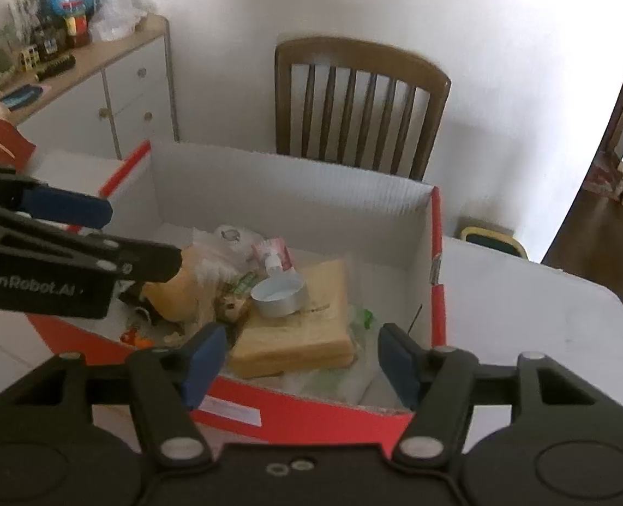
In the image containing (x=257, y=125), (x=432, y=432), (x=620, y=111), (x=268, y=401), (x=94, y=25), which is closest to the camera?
(x=432, y=432)

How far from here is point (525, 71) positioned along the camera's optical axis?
857mm

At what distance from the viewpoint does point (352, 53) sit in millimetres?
916

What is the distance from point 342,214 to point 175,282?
163mm

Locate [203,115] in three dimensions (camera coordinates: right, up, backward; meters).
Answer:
(-0.331, 0.420, -1.162)

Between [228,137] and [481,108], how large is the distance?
0.747 metres

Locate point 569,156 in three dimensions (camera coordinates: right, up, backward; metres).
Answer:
(0.748, 0.269, -0.977)

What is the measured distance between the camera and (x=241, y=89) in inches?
42.53

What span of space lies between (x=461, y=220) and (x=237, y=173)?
39.88 inches

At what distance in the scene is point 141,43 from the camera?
2.878 ft

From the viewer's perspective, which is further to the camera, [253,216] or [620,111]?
[620,111]

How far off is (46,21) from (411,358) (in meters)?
1.187

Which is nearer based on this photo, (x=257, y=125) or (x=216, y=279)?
(x=216, y=279)

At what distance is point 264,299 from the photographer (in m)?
0.274

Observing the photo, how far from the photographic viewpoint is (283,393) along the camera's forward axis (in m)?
0.192

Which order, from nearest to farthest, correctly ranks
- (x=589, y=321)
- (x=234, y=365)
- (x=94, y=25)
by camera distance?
(x=234, y=365) < (x=589, y=321) < (x=94, y=25)

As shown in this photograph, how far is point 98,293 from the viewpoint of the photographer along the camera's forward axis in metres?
0.117

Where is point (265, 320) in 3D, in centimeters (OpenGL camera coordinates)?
(-3.1, -4.6, -27.4)

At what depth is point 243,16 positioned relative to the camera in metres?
0.928

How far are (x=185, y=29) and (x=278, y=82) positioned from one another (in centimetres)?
32.5

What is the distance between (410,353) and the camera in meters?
0.100

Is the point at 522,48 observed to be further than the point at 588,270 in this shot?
No

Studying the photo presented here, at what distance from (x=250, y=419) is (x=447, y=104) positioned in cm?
97.6
